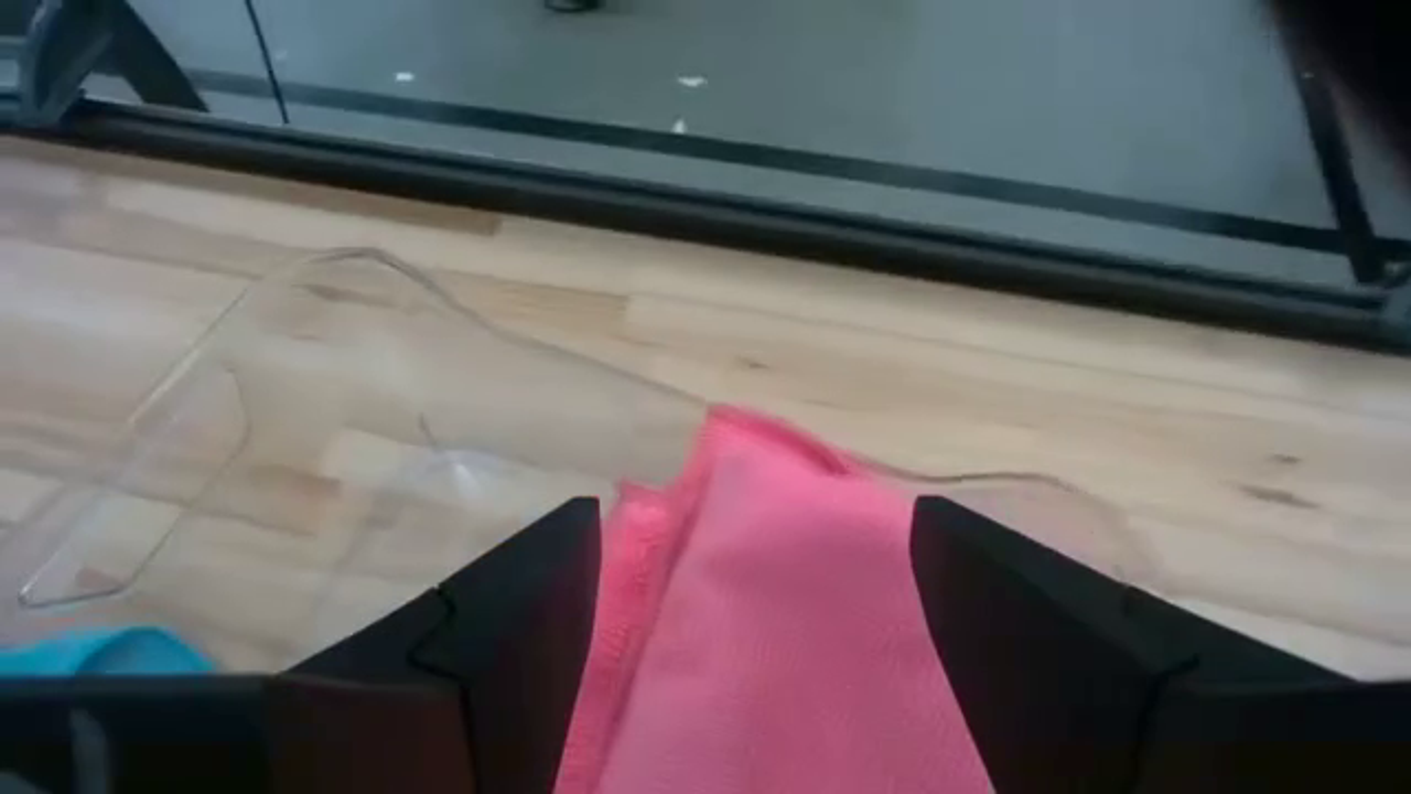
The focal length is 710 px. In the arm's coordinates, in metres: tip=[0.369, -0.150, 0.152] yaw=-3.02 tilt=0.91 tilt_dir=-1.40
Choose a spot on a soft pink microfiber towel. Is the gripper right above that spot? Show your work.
Soft pink microfiber towel: at (766, 687)
Spot straight below the gripper: (763, 613)
Gap right in the picture ≈ -0.001 m
Gap up in the picture ≈ -0.015 m
Picture right, in the arm's axes = (cos(yaw), sin(yaw)) = (cos(-3.02), sin(-3.02)) = (-0.993, -0.121)
Picture up, in the arm's axes = (-sin(yaw), cos(yaw)) = (0.121, -0.993)
Move = gap right * picture right + gap up * picture up = -0.001 * (-0.993, -0.121) + (-0.015) * (0.121, -0.993) = (-0.001, 0.015) m
Target = tip + move = (0.369, -0.150) + (-0.001, 0.015) = (0.368, -0.135) m
Length of the move = sqrt((-0.001)^2 + 0.015^2) = 0.015 m
Lined up (within 0.02 m)? 0.015 < 0.02, so yes
